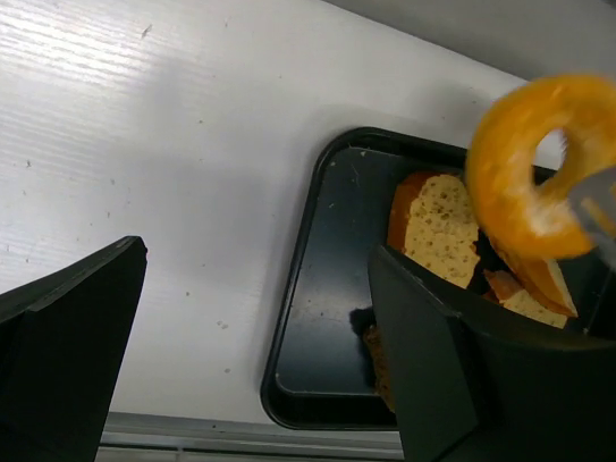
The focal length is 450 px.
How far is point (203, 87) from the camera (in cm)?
29.4
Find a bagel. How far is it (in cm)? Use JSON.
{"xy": [528, 217], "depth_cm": 23.2}
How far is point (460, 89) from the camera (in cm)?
33.8
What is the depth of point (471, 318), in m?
0.083
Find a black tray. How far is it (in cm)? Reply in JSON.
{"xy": [319, 374], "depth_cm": 37.0}
